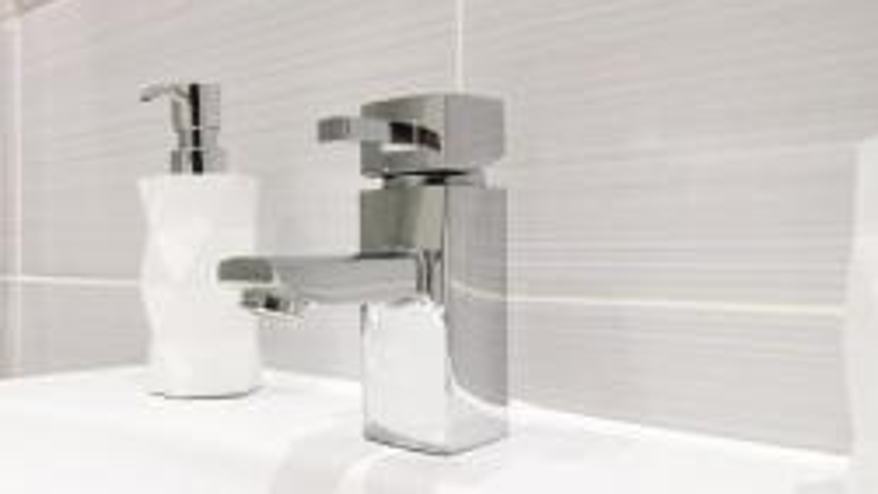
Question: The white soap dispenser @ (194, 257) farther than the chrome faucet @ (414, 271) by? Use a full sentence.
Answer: The front-to-back separation from the chrome faucet @ (414, 271) back to the white soap dispenser @ (194, 257) is 11.2cm.

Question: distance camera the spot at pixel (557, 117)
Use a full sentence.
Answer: From where the picture was taken, the spot at pixel (557, 117) is about 47.5cm away.

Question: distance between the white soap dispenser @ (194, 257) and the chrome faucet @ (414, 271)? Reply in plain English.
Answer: Straight-line distance, the white soap dispenser @ (194, 257) to the chrome faucet @ (414, 271): 15.4cm.

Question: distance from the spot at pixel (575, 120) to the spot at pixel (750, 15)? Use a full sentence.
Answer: In the real scene, the spot at pixel (575, 120) and the spot at pixel (750, 15) are separated by 8.3cm, point to point.

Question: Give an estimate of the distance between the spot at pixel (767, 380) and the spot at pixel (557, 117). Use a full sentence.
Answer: A string stretched from the spot at pixel (767, 380) to the spot at pixel (557, 117) would measure 14.6cm.

